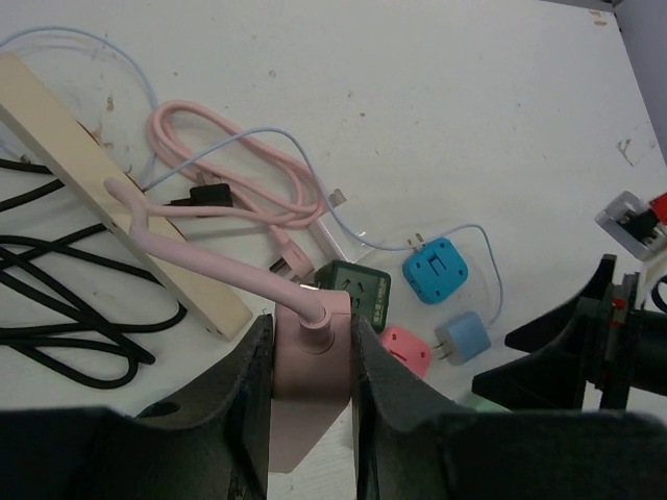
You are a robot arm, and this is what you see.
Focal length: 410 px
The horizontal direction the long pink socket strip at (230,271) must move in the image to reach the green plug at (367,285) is right.
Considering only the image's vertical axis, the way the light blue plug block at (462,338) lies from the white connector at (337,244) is down.
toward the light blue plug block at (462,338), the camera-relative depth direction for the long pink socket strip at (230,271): farther
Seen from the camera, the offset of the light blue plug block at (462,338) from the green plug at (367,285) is 10.0 centimeters right, 5.7 centimeters down and 5.7 centimeters forward.
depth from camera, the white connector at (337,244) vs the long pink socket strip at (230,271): farther
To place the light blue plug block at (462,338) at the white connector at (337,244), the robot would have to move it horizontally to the left in the image.
